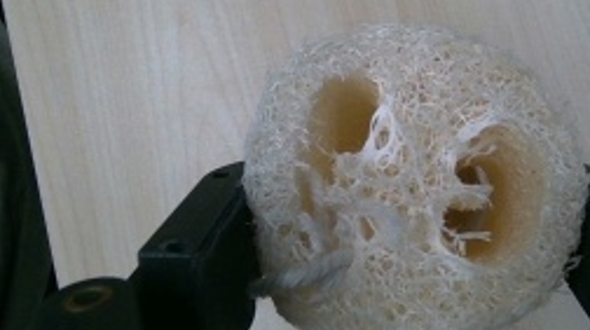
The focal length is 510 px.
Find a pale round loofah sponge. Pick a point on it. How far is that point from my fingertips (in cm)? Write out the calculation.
Where the fingertips would meet: at (404, 186), depth ≈ 11.2 cm
Pale round loofah sponge: at (417, 179), depth ≈ 7.4 cm
Forward = object depth - fingertip depth = 7.4 - 11.2 = -3.8 cm
Right of the fingertips ≈ -0.1 cm
Down from the fingertips ≈ -0.3 cm
Straight-line distance = √(forward² + right² + down²) = √((-3.8)² + (-0.1)² + (-0.3)²) = 3.8 cm
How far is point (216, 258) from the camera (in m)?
0.070
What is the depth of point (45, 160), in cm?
19.2
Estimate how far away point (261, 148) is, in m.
0.077
